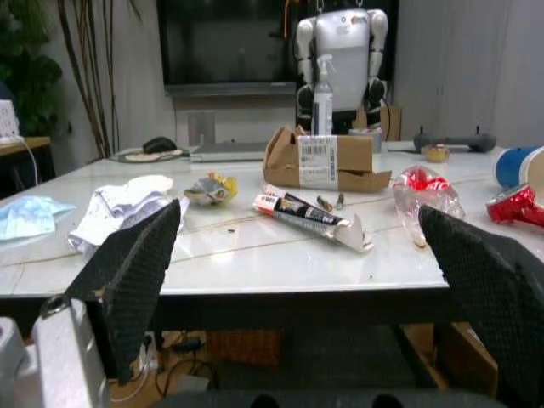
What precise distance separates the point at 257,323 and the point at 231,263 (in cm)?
6.2

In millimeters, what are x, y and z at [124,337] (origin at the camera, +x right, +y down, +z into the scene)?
(-40, 27, 75)

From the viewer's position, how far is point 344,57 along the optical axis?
3.438 feet

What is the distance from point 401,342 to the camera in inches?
49.16

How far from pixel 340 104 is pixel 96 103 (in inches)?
85.84

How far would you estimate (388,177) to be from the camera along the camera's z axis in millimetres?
516

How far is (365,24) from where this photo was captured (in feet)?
3.421

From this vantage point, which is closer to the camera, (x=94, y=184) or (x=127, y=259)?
(x=127, y=259)

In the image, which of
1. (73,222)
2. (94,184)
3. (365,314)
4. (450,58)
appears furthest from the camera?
(450,58)

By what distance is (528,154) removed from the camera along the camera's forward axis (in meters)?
0.466

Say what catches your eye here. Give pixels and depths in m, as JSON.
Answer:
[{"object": "box", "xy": [327, 161], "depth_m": 0.526}]

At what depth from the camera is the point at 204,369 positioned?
4.131ft

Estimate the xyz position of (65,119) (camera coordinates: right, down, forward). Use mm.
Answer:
(-1960, -610, 2597)

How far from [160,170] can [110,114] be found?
2208 mm

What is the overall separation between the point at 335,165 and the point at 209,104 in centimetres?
227.1

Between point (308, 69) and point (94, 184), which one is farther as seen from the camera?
point (308, 69)

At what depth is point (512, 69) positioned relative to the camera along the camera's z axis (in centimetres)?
104.3

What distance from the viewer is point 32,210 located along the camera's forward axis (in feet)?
1.520
